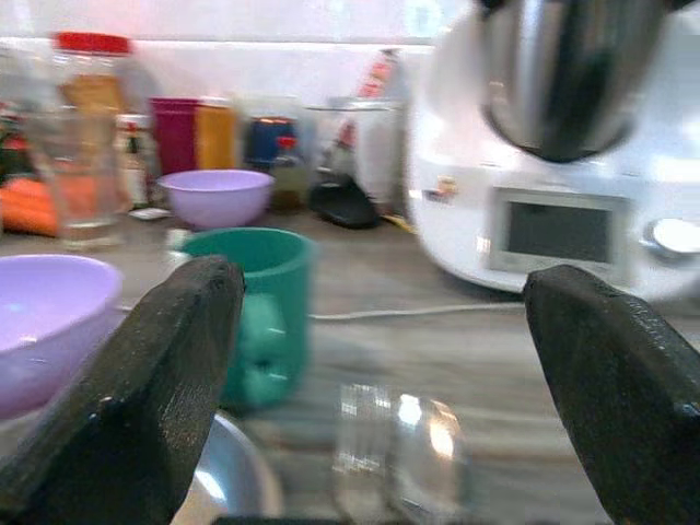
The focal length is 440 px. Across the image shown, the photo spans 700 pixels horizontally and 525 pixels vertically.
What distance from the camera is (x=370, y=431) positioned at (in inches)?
9.65

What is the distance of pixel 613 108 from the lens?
16.10 inches

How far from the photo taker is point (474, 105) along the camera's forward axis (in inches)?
19.31

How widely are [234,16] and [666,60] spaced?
59.6 centimetres

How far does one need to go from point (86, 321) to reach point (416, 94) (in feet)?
1.315

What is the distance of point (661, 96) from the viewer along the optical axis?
1.443 ft

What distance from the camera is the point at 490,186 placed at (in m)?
0.439

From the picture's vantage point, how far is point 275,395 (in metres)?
0.226

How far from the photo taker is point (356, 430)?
25.1cm

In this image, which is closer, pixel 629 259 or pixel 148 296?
pixel 148 296

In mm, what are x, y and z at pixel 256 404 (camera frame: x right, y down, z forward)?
(-57, 89, 270)

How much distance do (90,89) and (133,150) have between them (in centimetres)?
11.8

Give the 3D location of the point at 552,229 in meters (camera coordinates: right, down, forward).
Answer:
(0.185, -0.026, 0.410)

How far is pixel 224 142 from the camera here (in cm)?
68.1

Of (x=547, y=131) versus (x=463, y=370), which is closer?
(x=463, y=370)

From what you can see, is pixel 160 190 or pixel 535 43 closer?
pixel 535 43

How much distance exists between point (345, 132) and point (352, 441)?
1.619 ft

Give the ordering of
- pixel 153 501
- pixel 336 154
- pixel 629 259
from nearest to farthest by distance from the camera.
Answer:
pixel 153 501
pixel 629 259
pixel 336 154

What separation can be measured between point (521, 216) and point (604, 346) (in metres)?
0.371

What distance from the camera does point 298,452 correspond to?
0.238 metres

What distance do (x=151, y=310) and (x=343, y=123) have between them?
2.003ft

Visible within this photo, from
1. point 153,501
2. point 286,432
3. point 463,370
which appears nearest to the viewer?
point 153,501

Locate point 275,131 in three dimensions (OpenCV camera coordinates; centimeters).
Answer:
(-11.4, -18.8, 66.9)
